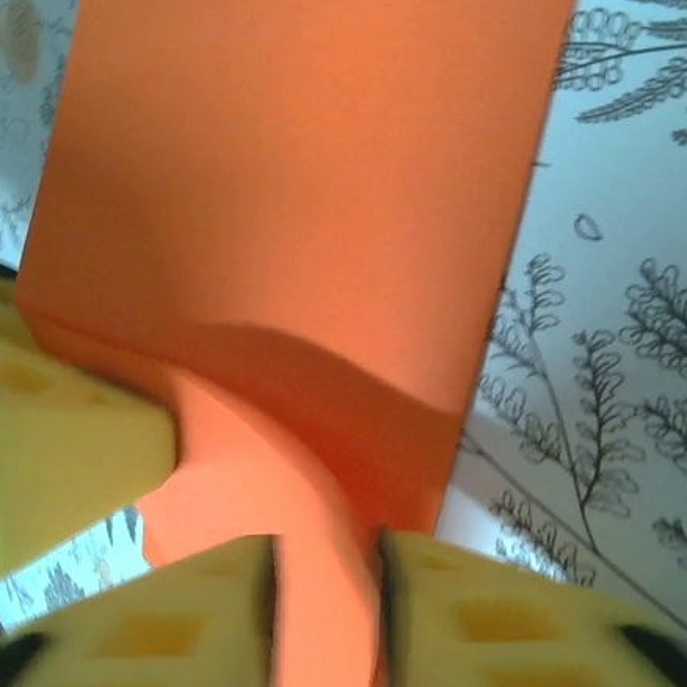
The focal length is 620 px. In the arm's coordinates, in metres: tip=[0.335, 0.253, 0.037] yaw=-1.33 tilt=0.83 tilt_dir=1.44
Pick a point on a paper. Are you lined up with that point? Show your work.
Paper: pixel (301, 156)
Going straight down, the gripper lands at: (409, 515)
Gap right in the picture: about -0.019 m
Gap up in the picture: about 0.062 m
Picture right, in the arm's axes = (cos(yaw), sin(yaw)) = (cos(-1.33), sin(-1.33)) = (0.238, -0.971)
Picture up, in the arm's axes = (-sin(yaw), cos(yaw)) = (0.971, 0.238)
Move = gap right * picture right + gap up * picture up = -0.019 * (0.238, -0.971) + 0.062 * (0.971, 0.238) = (0.056, 0.033) m
New position = tip + move = (0.335, 0.253) + (0.056, 0.033) = (0.391, 0.286) m
Distance to move = sqrt(0.056^2 + 0.033^2) = 0.065 m
Lined up (within 0.02 m)? 0.065 >= 0.02, so no
